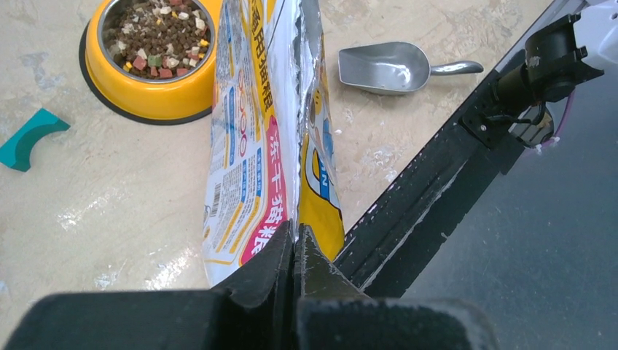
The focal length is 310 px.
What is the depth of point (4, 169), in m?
0.37
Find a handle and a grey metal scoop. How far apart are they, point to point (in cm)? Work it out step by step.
Handle: at (462, 67), depth ≈ 47.3 cm
Grey metal scoop: at (387, 68), depth ≈ 48.9 cm
Gap across the image ≈ 11.1 cm
Depth gap = 48.9 − 47.3 = 1.6 cm
Straight-line distance = √(gap across the image² + depth gap²) = √(11.1² + 1.6²) = 11.2 cm
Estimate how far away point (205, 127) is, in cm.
42.5
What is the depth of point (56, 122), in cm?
37.4
